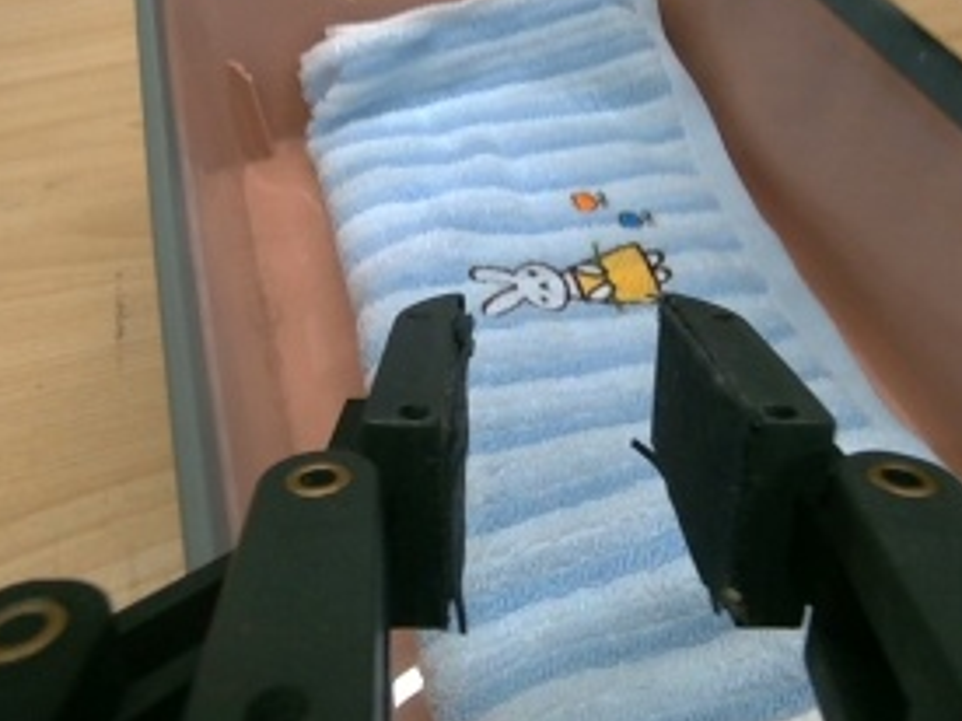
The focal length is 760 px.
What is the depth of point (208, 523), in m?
0.100
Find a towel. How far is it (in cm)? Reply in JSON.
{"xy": [529, 183], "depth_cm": 25.8}
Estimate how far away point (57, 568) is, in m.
0.196
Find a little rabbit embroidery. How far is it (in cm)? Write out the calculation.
Position in the image: (620, 278)
Edges: (499, 284), (670, 270)
Span in pixels = sqrt((670 - 499)^2 + (284 - 270)^2) = 172 px
Actual span: about 5.5 cm
Distance = focal length * actual span / span in pixels = 760 * 5.5 / 172 = 24.3 cm
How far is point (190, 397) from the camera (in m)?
0.128
